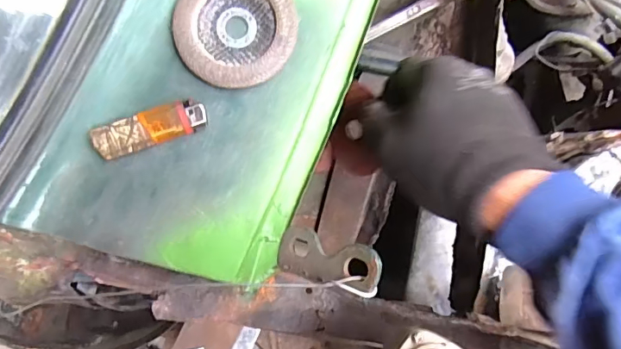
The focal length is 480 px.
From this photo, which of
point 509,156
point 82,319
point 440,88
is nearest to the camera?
point 509,156

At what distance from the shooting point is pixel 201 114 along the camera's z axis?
331 mm

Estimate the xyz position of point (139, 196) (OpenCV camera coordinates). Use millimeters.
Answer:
(-123, 16, 340)

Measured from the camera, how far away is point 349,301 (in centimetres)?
37.0

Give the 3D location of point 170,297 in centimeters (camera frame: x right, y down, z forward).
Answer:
(-10.8, 9.4, 36.0)

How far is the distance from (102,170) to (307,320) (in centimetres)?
18.9

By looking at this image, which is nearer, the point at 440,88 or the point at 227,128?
the point at 440,88

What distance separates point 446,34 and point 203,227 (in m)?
0.29

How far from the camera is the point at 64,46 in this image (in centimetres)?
31.9

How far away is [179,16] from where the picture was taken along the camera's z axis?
13.18 inches

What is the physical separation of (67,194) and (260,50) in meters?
0.17

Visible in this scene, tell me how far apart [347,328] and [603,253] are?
0.644 ft

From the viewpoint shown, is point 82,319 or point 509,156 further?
point 82,319

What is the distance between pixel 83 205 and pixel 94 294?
0.335 ft

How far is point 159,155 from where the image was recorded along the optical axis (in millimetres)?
344

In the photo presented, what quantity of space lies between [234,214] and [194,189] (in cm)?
3.3

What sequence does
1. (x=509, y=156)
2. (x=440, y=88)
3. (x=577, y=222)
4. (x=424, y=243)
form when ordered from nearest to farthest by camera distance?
(x=577, y=222), (x=509, y=156), (x=440, y=88), (x=424, y=243)

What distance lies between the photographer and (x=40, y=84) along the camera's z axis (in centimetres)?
31.6

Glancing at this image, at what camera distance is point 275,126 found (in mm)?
344

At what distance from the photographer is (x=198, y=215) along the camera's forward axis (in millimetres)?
337

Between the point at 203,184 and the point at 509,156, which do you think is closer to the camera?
the point at 509,156

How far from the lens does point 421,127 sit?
296mm

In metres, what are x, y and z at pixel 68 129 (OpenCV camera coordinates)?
(-0.167, -0.030, 0.330)
